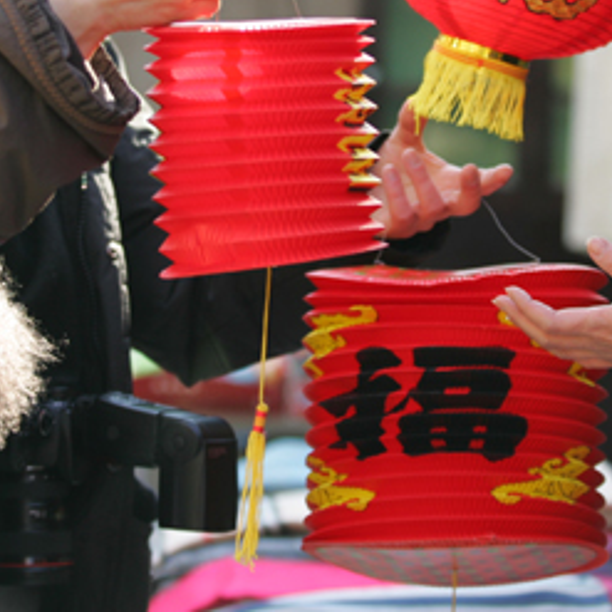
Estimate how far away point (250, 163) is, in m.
3.09
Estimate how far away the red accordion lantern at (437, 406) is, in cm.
319.4
